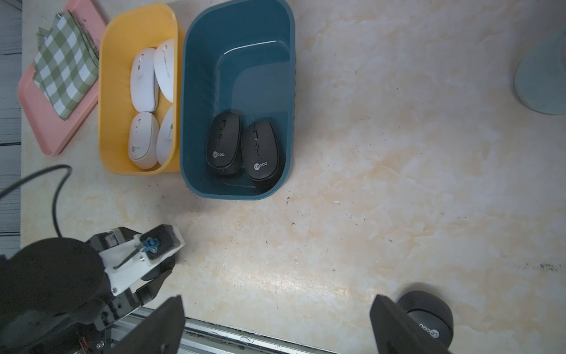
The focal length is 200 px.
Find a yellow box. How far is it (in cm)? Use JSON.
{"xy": [138, 30], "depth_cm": 33.2}
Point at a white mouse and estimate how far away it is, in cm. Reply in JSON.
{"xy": [144, 89], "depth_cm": 34.8}
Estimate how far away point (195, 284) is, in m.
0.351
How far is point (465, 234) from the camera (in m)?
0.237
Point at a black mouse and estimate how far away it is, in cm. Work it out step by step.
Location: (264, 160)
Edges: (244, 163), (280, 149)
Apparent size = √((280 − 244)² + (163 − 149)²) = 39 px
Real size ≈ 5.6 cm
Depth = focal length × real size / apparent size = 200 × 5.6 / 39 = 28.7 cm
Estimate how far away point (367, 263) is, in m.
0.270
